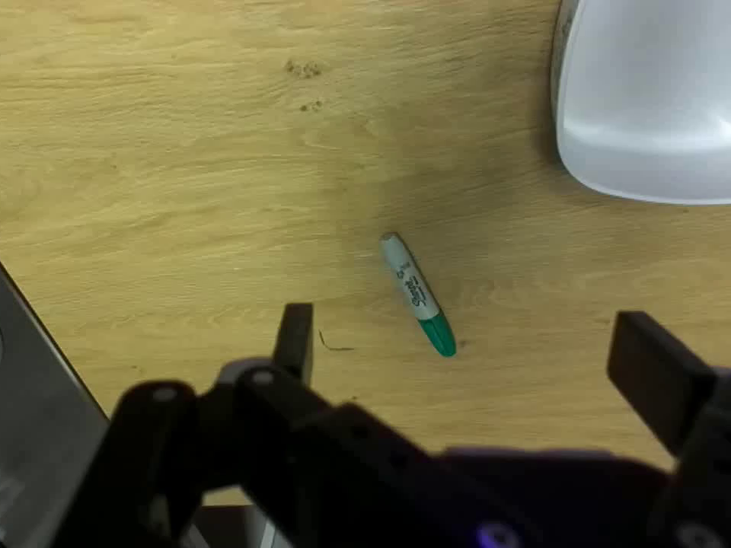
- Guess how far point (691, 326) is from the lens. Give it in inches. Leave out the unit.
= 19.4
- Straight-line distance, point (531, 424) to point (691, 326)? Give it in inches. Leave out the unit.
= 7.2
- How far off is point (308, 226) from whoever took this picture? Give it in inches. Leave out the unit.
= 18.1
